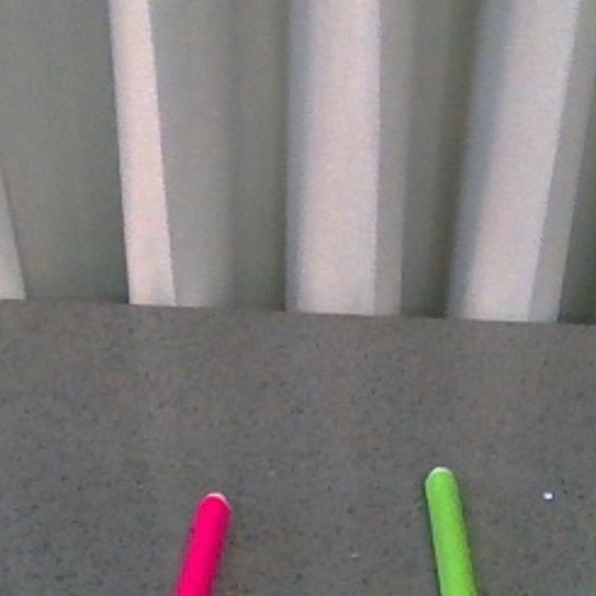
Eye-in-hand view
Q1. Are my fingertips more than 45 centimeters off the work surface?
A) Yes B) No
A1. B

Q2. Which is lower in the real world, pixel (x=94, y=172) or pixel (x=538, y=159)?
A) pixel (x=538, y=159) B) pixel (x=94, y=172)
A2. B

